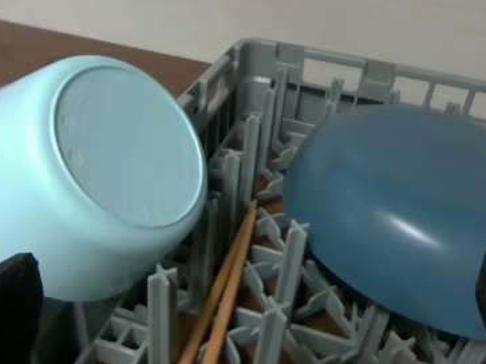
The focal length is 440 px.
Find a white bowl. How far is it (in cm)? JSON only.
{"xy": [78, 177], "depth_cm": 16.8}
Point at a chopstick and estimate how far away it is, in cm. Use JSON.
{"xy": [244, 233], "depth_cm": 31.7}
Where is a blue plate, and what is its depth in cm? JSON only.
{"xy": [417, 190], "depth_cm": 23.8}
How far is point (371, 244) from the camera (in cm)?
22.5
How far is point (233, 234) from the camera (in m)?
0.315
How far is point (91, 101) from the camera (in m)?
0.190
